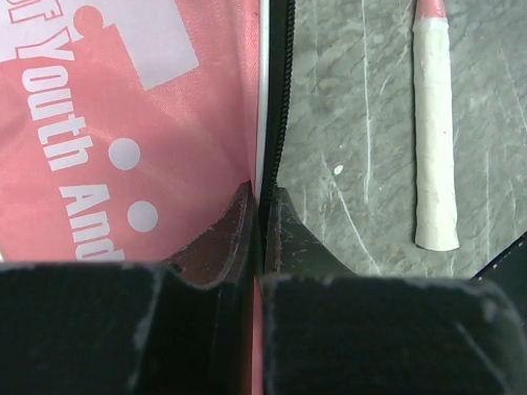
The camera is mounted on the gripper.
Estimate the physical length of the white racket handle located at (435, 162) from the picture. -> Maybe 161 mm.
Given the pink cover located at (105, 21) and the white racket handle located at (435, 162), return the one closer to the camera. -> That's the pink cover.
open gripper how much for the white racket handle located at (435, 162)? -> Somewhere near 24 mm.
